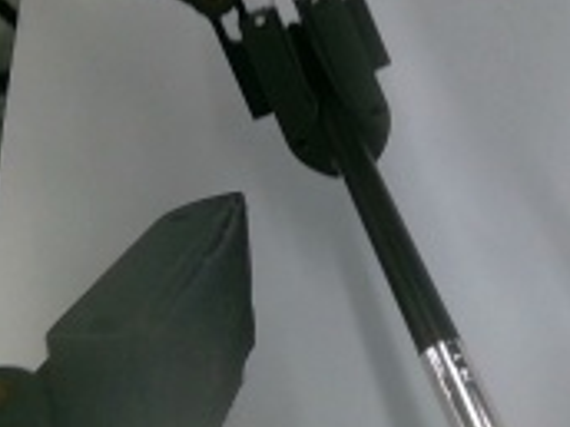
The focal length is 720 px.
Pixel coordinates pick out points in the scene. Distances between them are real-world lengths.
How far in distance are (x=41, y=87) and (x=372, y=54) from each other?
0.611 feet

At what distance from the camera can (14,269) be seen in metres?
0.260

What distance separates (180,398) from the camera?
77 mm

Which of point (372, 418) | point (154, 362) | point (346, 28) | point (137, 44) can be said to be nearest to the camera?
point (154, 362)

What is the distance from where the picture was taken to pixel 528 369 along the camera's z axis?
17.5 cm

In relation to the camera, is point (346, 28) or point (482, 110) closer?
point (346, 28)

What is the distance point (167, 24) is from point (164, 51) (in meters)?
0.015

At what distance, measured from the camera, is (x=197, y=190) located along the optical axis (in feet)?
0.820

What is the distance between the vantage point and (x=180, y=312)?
0.251ft

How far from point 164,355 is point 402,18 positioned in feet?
0.695

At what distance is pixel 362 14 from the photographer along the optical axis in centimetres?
16.6

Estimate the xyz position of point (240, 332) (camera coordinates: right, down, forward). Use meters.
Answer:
(-0.005, 0.015, 0.095)

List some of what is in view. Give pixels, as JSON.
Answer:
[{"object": "makeup brush", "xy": [429, 296]}]

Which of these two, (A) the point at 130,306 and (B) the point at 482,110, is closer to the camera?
(A) the point at 130,306

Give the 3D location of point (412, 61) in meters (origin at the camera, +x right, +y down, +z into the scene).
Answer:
(0.044, -0.053, 0.246)

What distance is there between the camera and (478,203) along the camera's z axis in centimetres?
20.6

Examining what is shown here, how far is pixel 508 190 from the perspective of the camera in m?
0.205

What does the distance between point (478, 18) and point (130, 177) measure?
5.27 inches
